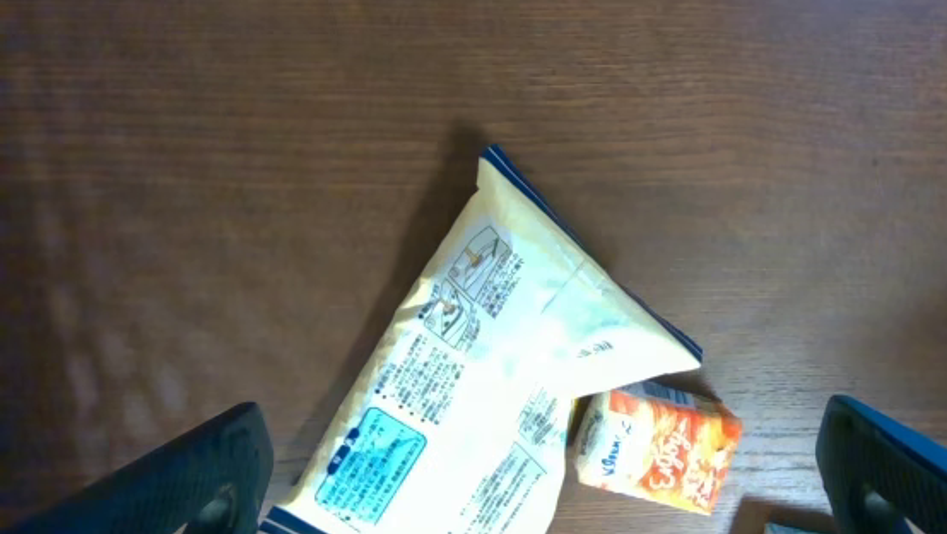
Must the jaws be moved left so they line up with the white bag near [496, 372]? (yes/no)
yes

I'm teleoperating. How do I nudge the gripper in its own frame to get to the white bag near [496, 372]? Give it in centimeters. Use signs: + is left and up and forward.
[2.4, -9.9, 13.3]

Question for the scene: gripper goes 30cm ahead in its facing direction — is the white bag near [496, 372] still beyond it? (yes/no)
no

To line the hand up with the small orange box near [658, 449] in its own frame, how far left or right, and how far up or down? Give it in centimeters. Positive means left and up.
[-5.6, -14.7]

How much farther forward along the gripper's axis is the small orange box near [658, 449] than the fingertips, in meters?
0.131

